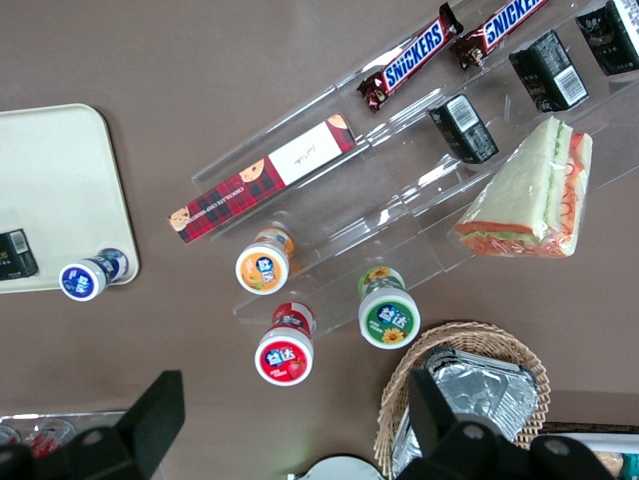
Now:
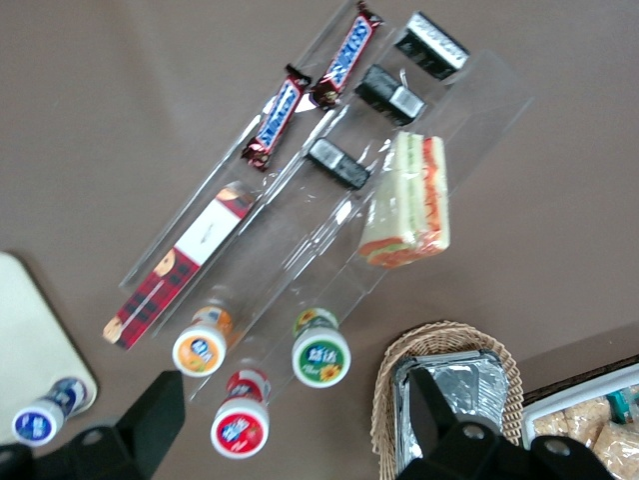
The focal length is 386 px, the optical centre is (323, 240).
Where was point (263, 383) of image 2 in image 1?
[311, 321]
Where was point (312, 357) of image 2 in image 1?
[382, 315]
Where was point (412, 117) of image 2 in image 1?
[569, 105]
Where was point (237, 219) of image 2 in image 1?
[338, 151]
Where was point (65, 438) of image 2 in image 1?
[101, 303]
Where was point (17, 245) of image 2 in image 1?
[105, 105]
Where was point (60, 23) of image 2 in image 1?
out of view
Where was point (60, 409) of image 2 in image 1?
[104, 275]
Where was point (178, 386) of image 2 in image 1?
on the gripper
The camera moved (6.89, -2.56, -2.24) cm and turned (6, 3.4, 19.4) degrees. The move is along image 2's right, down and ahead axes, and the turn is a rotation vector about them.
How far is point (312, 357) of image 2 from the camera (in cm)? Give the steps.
Match in image 1: (382, 315)
Lens distortion: small
Corrected for the turn = (382, 315) rotated by (-6, -3.4, -19.4) degrees = (389, 336)
Parallax in x = 389 - 312 = 77 px
Pixels from centre = 389 - 323 = 66 px
Depth = (focal length * move right - pixels from centre * move ahead) / parallax = (386 * 6.89 - 66 * (-2.24)) / 77 = (2659.54 - (-147.84)) / 77 = 2807.38 / 77 = 36.5 cm
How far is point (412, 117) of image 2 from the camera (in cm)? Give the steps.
Match in image 1: (569, 105)
Lens distortion: small
Corrected for the turn = (569, 105) rotated by (-6, -3.4, -19.4) degrees = (482, 87)
Parallax in x = 482 - 412 = 70 px
Pixels from centre = 482 - 323 = 159 px
Depth = (focal length * move right - pixels from centre * move ahead) / parallax = (386 * 6.89 - 159 * (-2.24)) / 70 = (2659.54 - (-356.16)) / 70 = 3015.7 / 70 = 43.1 cm
